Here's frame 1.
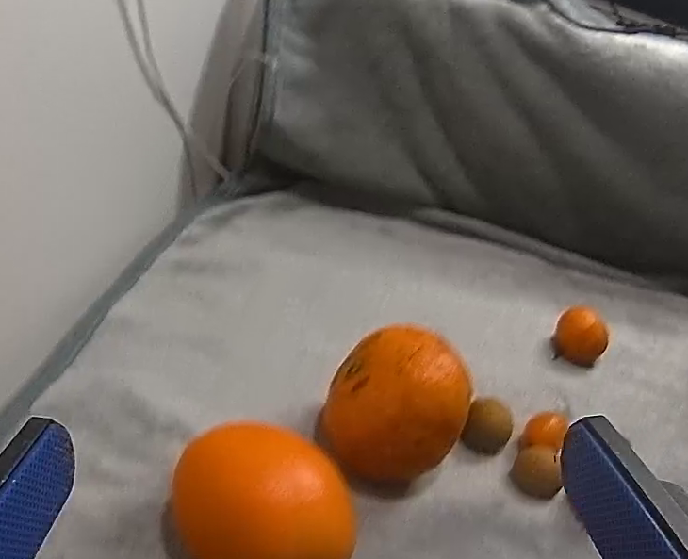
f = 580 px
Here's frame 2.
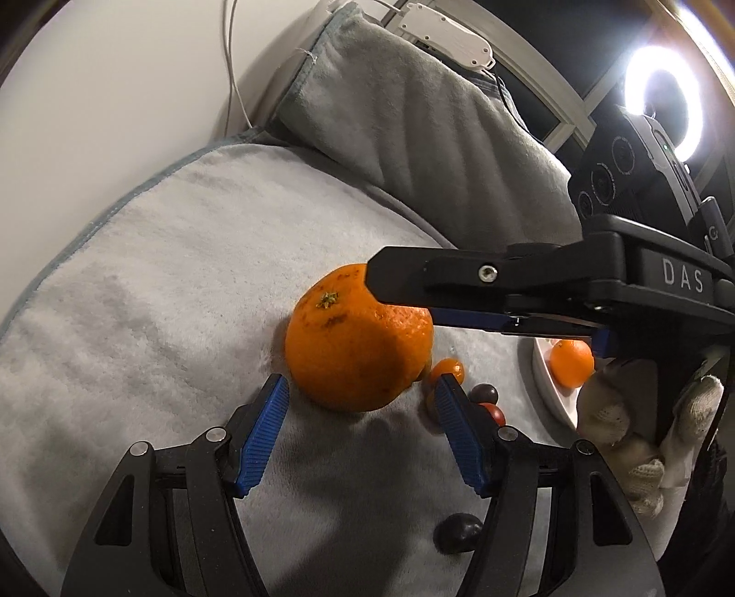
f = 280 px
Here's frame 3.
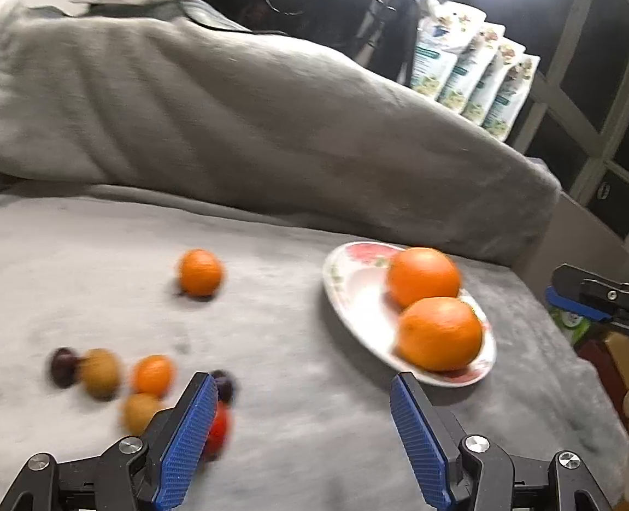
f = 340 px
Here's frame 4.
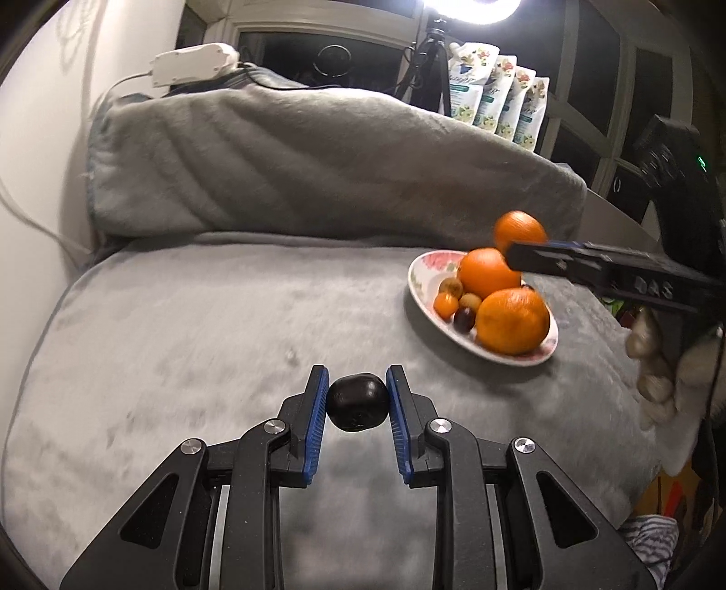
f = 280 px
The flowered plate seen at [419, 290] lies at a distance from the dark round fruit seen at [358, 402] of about 18.0 centimeters.
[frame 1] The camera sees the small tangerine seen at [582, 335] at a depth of 34.9 centimeters.
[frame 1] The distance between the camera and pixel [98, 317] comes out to 32.5 centimeters.
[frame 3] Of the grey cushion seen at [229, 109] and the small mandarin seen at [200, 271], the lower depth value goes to the small mandarin.
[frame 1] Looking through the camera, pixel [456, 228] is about 47.9 centimeters away.
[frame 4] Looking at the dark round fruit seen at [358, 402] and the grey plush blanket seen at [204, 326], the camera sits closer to the dark round fruit.
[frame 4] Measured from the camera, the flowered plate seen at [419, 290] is 26.8 centimeters away.
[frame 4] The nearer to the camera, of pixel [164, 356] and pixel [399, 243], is pixel [164, 356].
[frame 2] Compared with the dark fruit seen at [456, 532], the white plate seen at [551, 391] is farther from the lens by 12.8 centimeters.
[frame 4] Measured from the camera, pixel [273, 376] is 19.2 centimeters away.
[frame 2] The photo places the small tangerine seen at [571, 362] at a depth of 28.4 centimeters.
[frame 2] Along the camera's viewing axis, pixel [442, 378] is 11.1 centimeters out.
